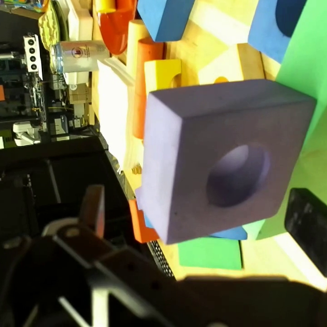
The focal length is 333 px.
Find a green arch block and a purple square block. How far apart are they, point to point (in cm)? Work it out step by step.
Green arch block: pixel (325, 59), depth ~ 15.9 cm
Purple square block: pixel (193, 159), depth ~ 15.1 cm
Difference across the image ~ 8.0 cm
Depth difference = 15.9 - 15.1 = 0.8 cm
Distance = sqrt(difference across the image**2 + depth difference**2) = sqrt(8.0**2 + 0.8**2) = 8.0 cm
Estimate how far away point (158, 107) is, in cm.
15.6
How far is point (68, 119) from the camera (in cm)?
470.6
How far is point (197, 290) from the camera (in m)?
0.086
